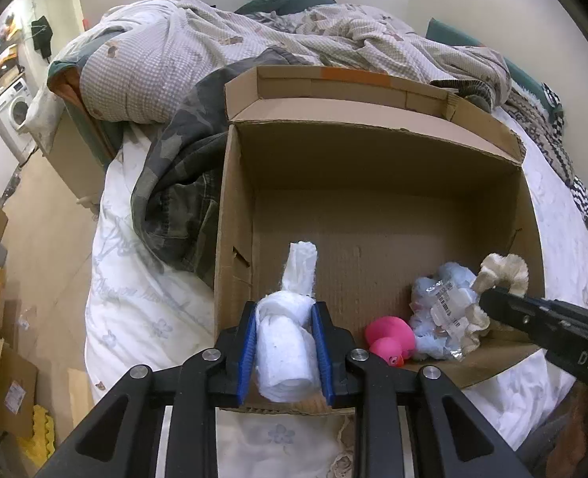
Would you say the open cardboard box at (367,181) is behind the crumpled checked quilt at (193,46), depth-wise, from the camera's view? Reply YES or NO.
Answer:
NO
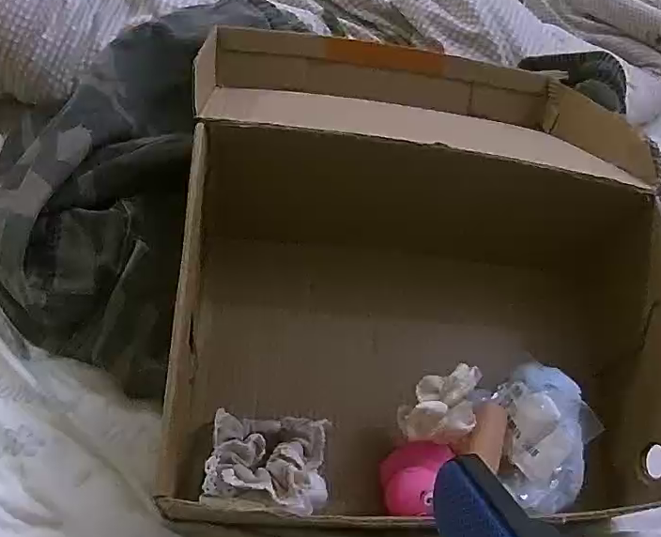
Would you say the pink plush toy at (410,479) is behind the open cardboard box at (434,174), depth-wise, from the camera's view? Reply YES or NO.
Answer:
NO
